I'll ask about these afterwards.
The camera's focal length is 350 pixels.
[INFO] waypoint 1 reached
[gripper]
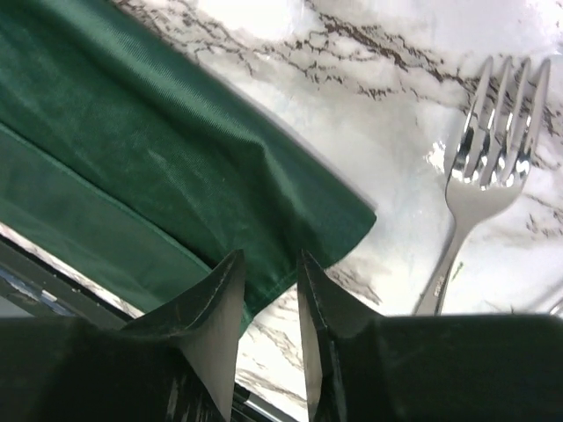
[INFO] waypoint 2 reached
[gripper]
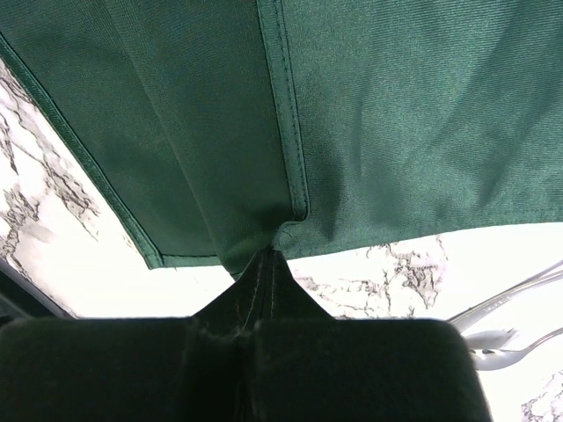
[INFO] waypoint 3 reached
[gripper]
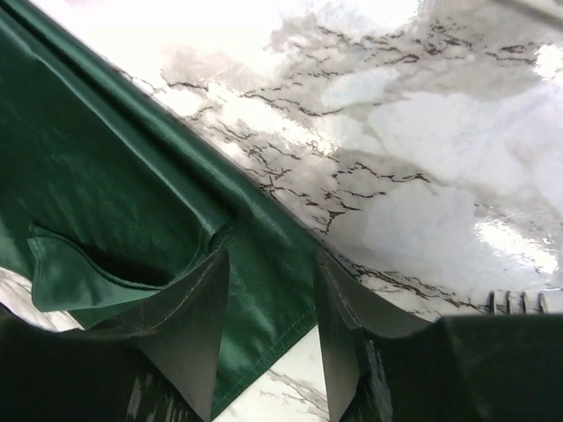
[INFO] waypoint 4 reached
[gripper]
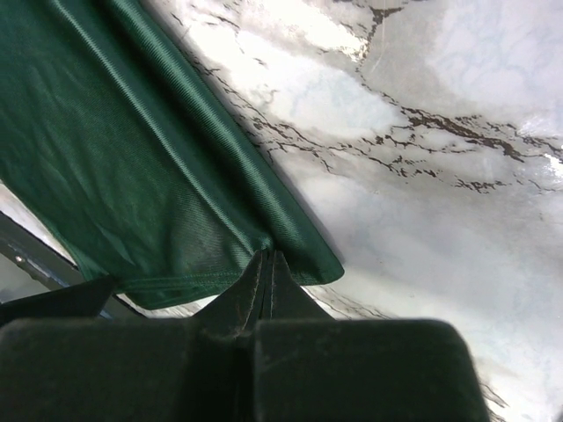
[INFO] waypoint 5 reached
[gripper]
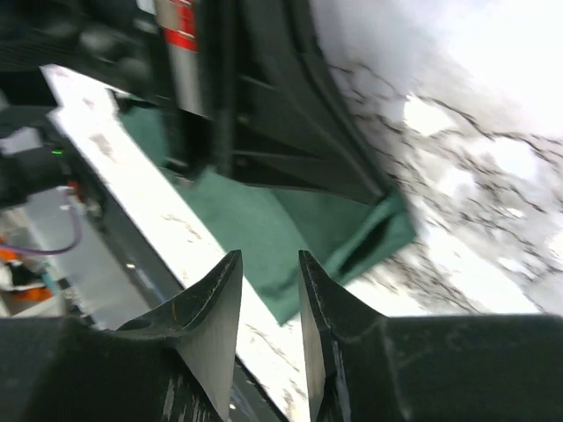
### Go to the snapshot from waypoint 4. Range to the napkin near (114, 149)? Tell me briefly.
About 17.7 cm.

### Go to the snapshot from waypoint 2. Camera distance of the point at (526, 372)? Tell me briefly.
Depth: 25.7 cm.

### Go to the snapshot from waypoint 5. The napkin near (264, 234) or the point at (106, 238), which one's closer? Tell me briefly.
Looks like the napkin near (264, 234).

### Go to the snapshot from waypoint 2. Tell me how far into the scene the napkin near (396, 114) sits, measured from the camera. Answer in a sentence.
I'd say 13.0 cm.

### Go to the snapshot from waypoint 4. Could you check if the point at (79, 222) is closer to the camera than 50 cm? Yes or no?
yes

